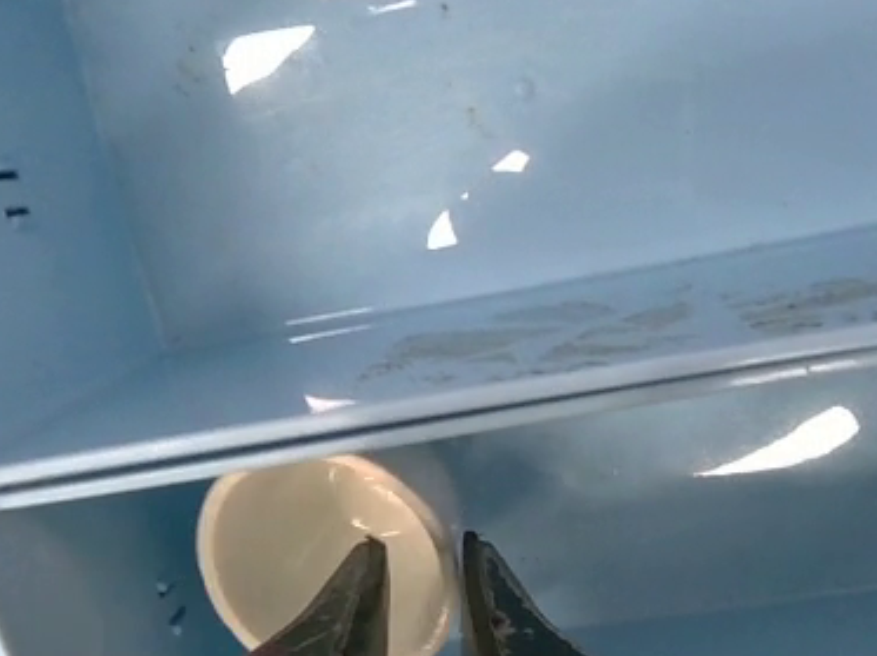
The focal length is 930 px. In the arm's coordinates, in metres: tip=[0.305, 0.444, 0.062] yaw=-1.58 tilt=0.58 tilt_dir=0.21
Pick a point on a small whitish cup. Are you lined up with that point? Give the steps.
Small whitish cup: at (278, 525)
Spot straight below the gripper: (427, 554)
Error right in the image ~ -0.025 m
Error up in the image ~ 0.003 m
Image right, in the arm's axes = (cos(yaw), sin(yaw)) = (cos(-1.58), sin(-1.58)) = (-0.009, -1.000)
Image up, in the arm's axes = (-sin(yaw), cos(yaw)) = (1.000, -0.009)
Move = error right * image right + error up * image up = -0.025 * (-0.009, -1.000) + 0.003 * (1.000, -0.009) = (0.003, 0.025) m
New position = tip + move = (0.305, 0.444) + (0.003, 0.025) = (0.308, 0.469) m
Length of the move = sqrt(0.003**2 + 0.025**2) = 0.025 m
Lined up (within 0.02 m)? 0.025 >= 0.02, so no
